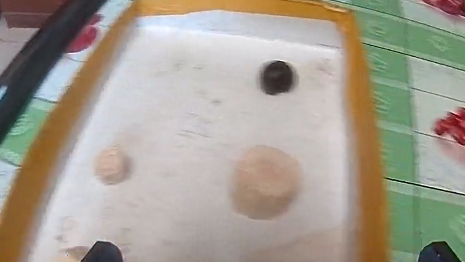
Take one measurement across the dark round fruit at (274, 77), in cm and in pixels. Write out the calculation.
Physical size: about 2.7 cm
Edges: (258, 77), (296, 77)
Size in pixels = 296 - 258 = 38 px
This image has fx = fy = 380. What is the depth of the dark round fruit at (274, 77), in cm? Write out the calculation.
Depth = focal length * physical size / size in pixels = 380 * 2.7 / 38 = 27.0 cm
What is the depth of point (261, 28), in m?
0.305
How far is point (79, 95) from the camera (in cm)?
22.9
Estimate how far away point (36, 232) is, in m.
0.187
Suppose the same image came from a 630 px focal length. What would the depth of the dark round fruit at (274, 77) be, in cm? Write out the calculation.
Depth = focal length * physical size / size in pixels = 630 * 2.7 / 38 = 44.8 cm
